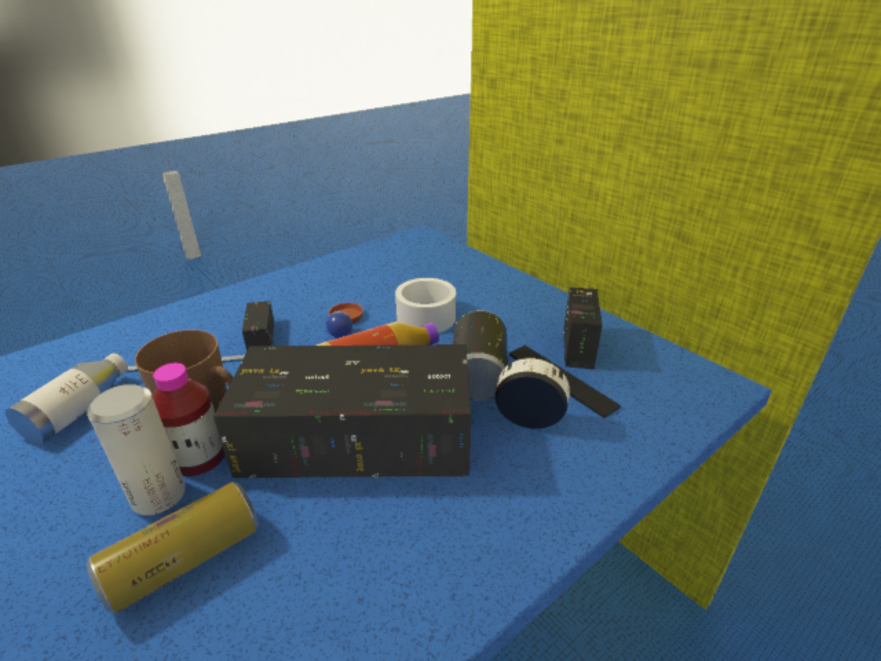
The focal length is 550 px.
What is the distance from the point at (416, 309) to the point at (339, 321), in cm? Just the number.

12

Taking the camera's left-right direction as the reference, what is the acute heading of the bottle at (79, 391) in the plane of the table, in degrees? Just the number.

69

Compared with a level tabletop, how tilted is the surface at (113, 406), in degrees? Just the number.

0

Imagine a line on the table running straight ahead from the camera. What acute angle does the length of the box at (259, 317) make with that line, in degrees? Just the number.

12

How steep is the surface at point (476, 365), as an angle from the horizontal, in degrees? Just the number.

89

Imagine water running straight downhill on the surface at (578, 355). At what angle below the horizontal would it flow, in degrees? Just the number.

90

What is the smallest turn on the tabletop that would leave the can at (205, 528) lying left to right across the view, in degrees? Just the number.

40

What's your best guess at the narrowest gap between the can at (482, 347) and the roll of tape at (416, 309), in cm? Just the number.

6

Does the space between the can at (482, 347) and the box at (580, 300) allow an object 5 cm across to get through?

yes

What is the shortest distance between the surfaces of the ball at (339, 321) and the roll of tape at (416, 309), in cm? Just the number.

7

